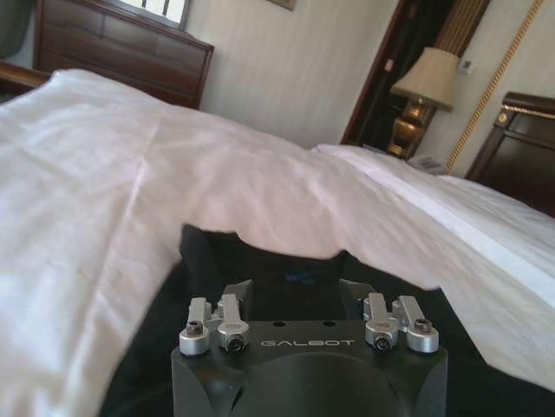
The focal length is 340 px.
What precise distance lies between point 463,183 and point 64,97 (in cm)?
167.9

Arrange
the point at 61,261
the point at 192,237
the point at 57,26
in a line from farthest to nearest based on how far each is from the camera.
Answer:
the point at 57,26, the point at 192,237, the point at 61,261

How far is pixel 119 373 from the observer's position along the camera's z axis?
0.225 meters

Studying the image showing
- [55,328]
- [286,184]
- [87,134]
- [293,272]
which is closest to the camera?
[55,328]

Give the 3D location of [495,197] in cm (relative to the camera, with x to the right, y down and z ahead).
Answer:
(100.2, -7.4, 157.7)

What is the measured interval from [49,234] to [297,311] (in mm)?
272

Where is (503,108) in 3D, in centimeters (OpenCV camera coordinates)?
(126.3, -59.5, 191.6)

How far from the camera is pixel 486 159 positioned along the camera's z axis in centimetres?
197.9

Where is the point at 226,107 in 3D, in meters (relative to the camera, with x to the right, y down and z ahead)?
(-0.504, -1.011, 3.250)

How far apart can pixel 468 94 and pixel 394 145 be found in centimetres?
56.3

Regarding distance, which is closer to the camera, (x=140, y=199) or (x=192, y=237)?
(x=192, y=237)

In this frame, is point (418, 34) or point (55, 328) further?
point (418, 34)

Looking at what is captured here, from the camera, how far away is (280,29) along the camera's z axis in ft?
10.103

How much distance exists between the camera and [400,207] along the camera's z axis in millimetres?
1018

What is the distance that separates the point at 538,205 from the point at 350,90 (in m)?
2.230

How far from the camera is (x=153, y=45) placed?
8.087 ft

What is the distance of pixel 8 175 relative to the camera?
43.2 cm

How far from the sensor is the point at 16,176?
0.439 metres

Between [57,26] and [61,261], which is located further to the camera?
[57,26]

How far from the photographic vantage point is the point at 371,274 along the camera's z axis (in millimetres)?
517

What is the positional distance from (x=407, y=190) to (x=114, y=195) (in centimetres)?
93.0

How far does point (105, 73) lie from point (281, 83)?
5.063 feet

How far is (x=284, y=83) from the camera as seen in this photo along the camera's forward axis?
329.4 cm
